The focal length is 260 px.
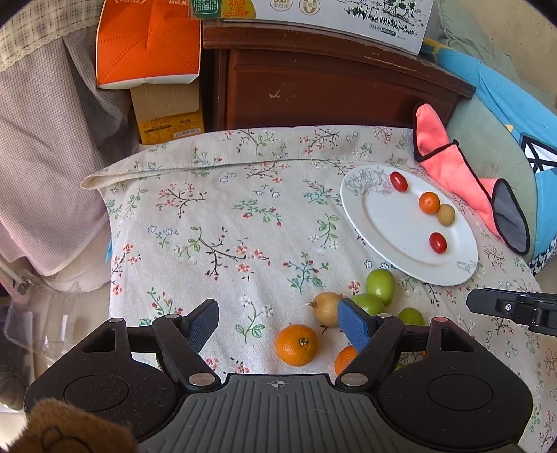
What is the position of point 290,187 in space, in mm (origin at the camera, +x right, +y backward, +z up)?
(14, -307, 63)

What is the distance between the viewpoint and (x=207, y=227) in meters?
0.251

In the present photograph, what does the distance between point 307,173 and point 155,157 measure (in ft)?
0.646

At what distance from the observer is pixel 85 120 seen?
0.284 m

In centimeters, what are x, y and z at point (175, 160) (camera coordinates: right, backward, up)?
(-12.8, -29.4, 10.0)

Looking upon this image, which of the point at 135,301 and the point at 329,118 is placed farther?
the point at 329,118

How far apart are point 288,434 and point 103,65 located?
454 millimetres

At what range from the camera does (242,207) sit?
0.274m

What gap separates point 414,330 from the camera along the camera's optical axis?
0.086m

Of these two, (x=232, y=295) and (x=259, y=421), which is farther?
(x=232, y=295)

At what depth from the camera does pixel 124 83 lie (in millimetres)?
293

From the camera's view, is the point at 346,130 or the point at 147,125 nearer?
the point at 346,130

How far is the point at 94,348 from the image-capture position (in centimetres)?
6.8

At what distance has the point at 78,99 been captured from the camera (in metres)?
0.256

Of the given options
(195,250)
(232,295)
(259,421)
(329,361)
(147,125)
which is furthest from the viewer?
(147,125)

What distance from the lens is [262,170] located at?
0.326m

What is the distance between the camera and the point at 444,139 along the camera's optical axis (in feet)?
1.225

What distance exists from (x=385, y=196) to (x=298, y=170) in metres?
0.120

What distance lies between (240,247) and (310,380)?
7.44 inches

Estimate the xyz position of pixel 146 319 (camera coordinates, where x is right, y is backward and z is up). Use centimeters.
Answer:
(-10.9, -18.7, -6.4)

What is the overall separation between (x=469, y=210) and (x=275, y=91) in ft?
1.209

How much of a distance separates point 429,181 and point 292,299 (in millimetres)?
338

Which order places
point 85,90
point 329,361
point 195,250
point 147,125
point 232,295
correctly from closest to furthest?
point 329,361 → point 232,295 → point 195,250 → point 85,90 → point 147,125
